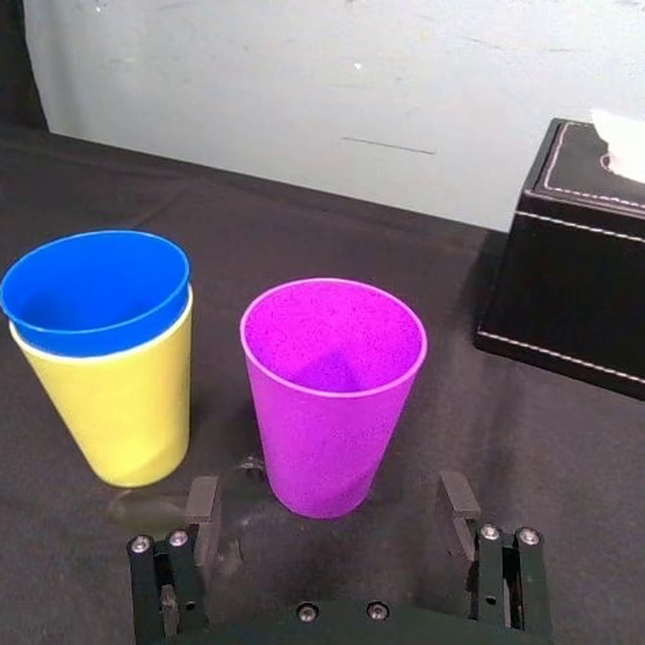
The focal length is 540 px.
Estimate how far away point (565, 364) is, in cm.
28.2
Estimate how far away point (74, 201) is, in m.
0.437
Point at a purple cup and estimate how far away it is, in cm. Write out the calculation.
Position in the image: (336, 349)
Edges: (321, 278), (365, 497)
Size in the image = sqrt((365 - 321)^2 + (497 - 278)^2) = 223 px
Real size ≈ 8.9 cm
Depth = focal length * real size / size in the image = 540 * 8.9 / 223 = 21.6 cm
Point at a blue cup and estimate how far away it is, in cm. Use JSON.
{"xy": [97, 292], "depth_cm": 21.9}
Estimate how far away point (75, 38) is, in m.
0.799
